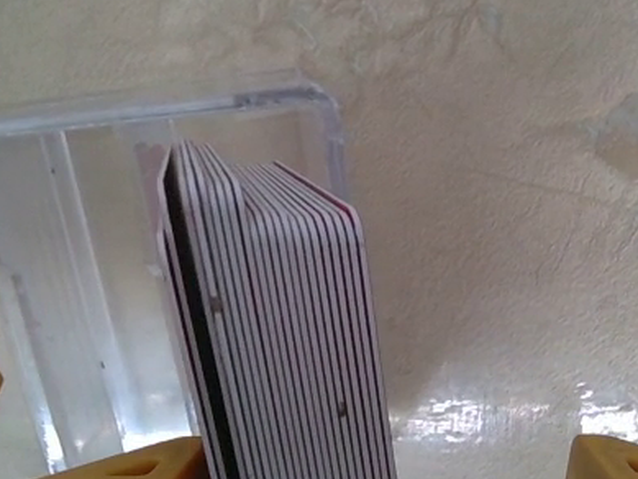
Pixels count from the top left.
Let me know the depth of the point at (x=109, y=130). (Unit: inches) 6.4
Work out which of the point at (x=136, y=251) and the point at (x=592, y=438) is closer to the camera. point at (x=592, y=438)
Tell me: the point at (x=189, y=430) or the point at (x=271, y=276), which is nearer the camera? point at (x=271, y=276)
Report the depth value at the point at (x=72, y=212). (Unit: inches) 6.7
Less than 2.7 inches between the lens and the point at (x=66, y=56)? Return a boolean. False
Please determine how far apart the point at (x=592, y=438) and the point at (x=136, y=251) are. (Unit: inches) 4.7
